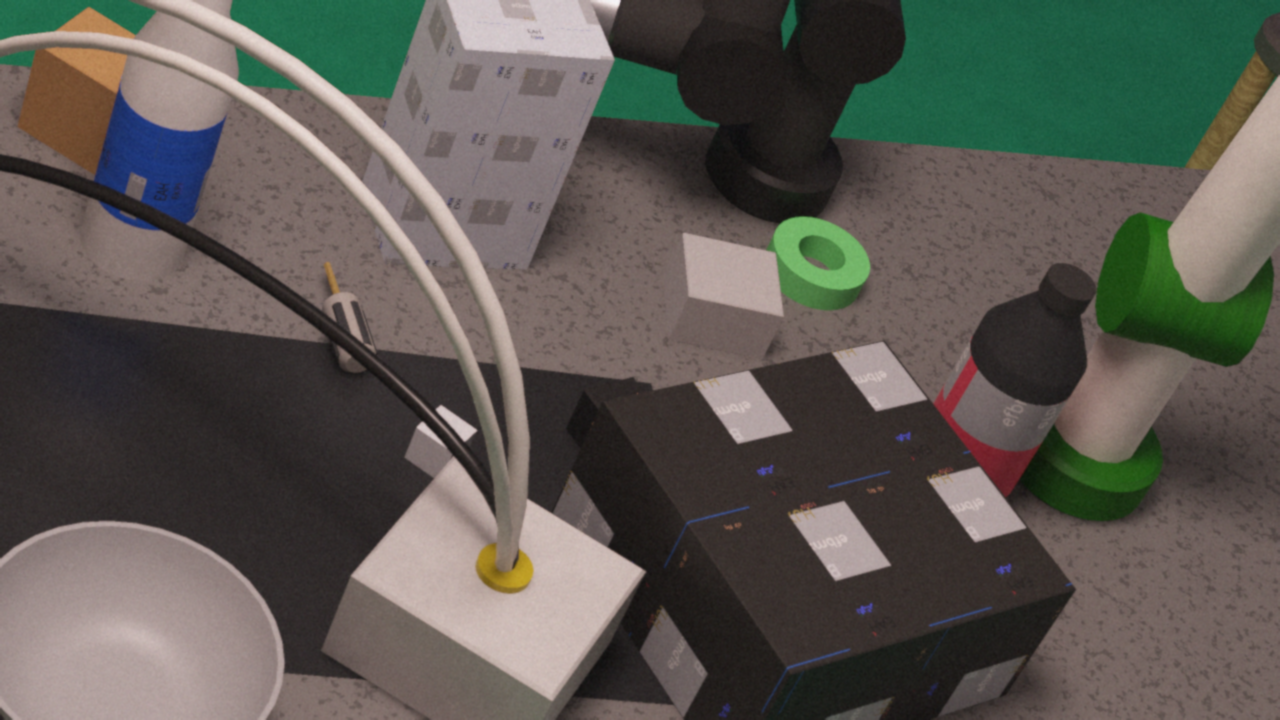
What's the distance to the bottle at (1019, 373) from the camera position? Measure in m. It's about 1.59 m away.
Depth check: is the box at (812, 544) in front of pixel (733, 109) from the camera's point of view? yes
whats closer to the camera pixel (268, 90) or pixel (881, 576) Pixel (881, 576), it seems.
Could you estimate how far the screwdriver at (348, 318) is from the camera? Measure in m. The depth is 1.58 m.
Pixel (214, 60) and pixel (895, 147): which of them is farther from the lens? My answer is pixel (895, 147).
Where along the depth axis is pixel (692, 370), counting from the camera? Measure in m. 1.68 m.
